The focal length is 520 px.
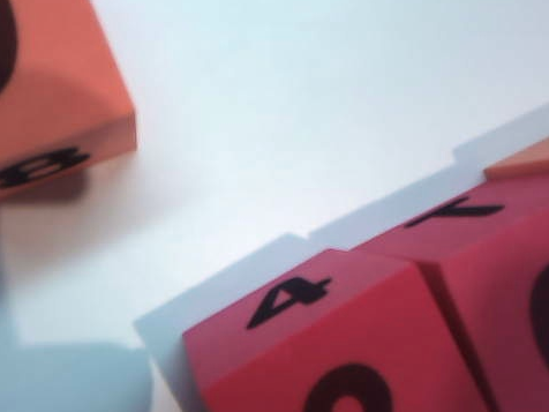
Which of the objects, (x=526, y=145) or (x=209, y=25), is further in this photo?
(x=526, y=145)

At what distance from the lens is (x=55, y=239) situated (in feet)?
0.449

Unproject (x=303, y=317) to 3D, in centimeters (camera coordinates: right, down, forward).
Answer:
(0.6, 2.3, 10.7)

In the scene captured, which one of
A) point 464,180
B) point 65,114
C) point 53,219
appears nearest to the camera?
point 65,114

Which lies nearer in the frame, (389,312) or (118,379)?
(389,312)

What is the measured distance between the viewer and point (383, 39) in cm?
16.2

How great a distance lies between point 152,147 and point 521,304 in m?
0.099

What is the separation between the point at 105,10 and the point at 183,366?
0.326 ft

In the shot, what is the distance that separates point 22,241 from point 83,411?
4.9 cm

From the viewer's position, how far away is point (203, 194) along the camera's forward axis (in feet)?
0.483

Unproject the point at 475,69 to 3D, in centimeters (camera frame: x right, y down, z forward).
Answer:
(6.2, -4.2, 16.9)

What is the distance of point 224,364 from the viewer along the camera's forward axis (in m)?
0.104

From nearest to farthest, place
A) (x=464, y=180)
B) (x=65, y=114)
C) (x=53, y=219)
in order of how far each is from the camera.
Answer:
(x=65, y=114), (x=53, y=219), (x=464, y=180)

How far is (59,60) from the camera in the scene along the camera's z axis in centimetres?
9.1

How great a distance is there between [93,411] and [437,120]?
132 mm

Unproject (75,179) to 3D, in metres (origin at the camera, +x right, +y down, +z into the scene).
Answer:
(-0.053, -0.007, 0.138)

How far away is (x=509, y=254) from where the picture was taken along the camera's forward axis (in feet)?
0.372

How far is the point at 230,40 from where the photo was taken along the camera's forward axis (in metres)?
0.150

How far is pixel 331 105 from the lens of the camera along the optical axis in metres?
0.157

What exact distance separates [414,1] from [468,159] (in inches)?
2.00

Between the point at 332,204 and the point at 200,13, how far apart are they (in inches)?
2.59

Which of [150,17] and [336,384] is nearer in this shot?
[336,384]

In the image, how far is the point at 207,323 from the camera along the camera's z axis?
0.461 ft
